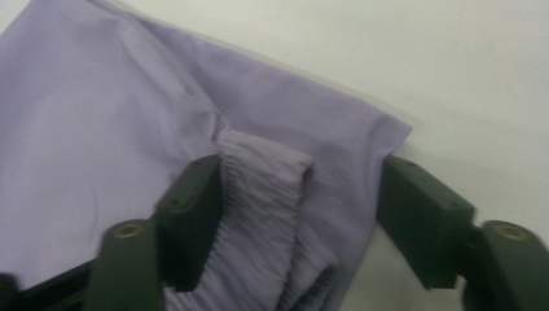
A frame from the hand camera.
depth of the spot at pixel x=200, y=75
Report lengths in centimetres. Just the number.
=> 11.9
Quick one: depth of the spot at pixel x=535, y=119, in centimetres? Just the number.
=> 10.5
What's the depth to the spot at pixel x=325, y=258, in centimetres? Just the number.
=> 8.7
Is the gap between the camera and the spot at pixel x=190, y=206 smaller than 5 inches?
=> yes
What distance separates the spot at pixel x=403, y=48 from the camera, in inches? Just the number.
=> 4.8
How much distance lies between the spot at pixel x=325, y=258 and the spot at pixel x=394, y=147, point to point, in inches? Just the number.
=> 1.6
